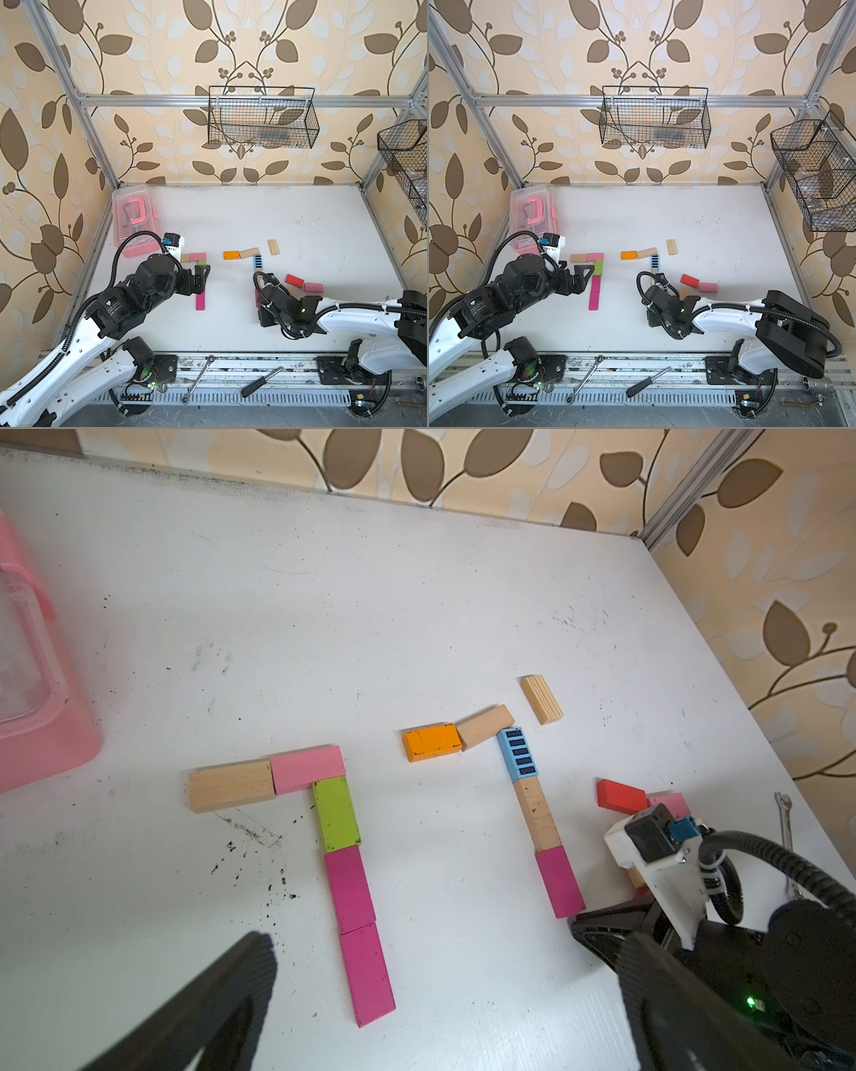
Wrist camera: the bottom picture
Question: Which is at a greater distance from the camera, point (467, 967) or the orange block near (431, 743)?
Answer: The orange block near (431, 743) lies farther out.

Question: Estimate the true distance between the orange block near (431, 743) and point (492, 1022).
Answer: I'd say 24 centimeters.

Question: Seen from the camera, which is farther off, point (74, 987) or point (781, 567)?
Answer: Point (781, 567) is more distant.

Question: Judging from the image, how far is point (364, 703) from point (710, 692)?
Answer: About 58 centimeters.

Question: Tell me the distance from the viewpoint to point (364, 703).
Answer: Roughly 39 centimeters from the viewpoint.

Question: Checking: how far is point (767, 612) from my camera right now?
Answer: Approximately 60 centimeters.

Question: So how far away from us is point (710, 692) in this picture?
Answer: Point (710, 692) sits about 57 centimeters away.

